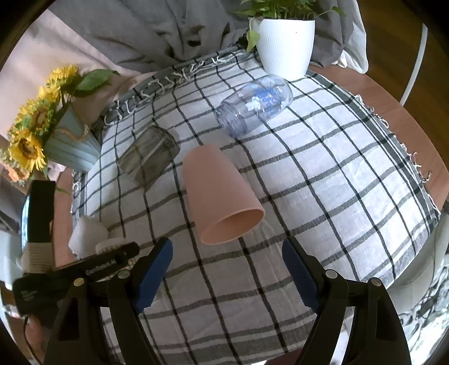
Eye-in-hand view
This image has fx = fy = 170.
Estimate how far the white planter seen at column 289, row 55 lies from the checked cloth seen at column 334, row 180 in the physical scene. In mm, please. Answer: 273 mm.
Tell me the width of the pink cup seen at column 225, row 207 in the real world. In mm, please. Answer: 67 mm.
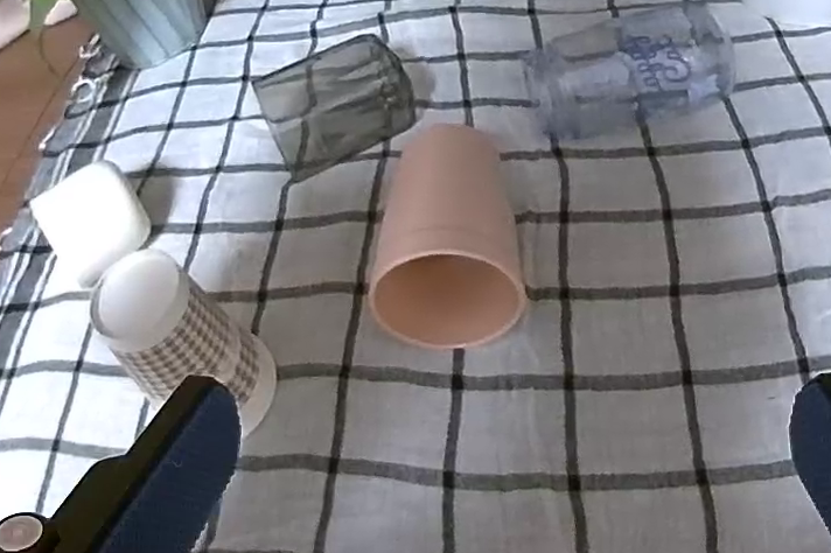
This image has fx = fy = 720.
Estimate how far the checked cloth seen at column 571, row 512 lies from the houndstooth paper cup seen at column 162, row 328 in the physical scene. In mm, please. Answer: 203 mm.
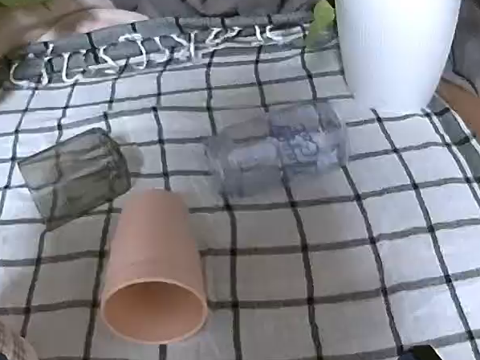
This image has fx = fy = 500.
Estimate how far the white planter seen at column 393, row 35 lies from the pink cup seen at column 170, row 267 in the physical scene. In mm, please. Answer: 326 mm.
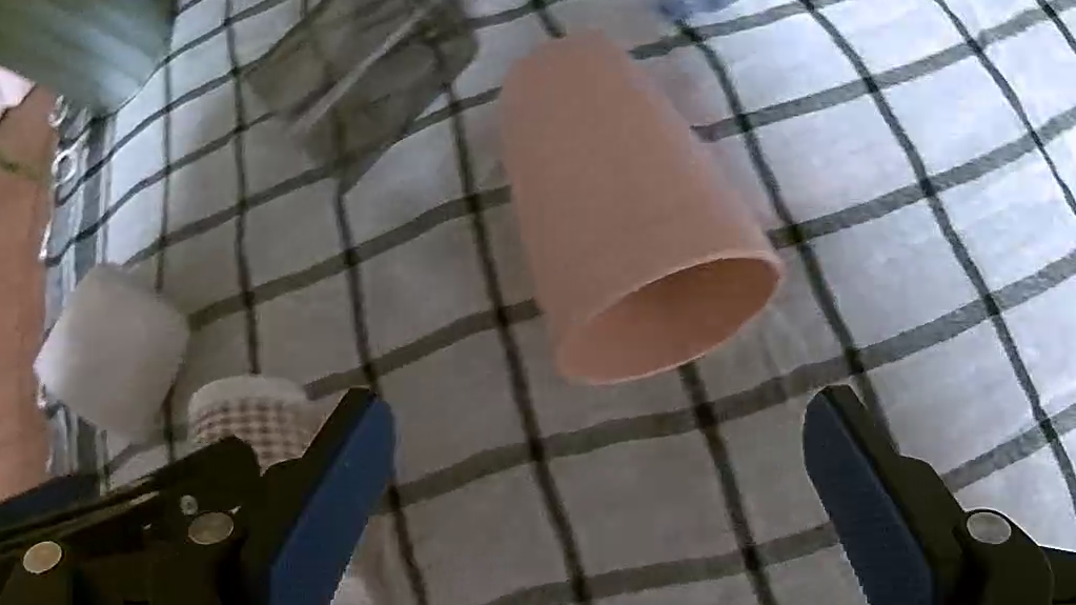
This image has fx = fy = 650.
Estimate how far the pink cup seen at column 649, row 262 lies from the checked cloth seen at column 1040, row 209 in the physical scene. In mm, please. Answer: 175 mm.
